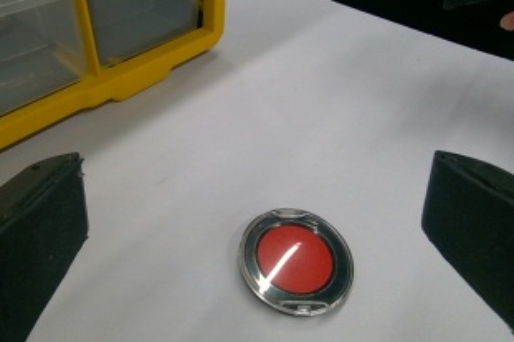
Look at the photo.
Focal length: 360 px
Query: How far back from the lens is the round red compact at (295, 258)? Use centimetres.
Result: 19.3 cm
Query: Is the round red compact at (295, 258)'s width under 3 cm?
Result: No
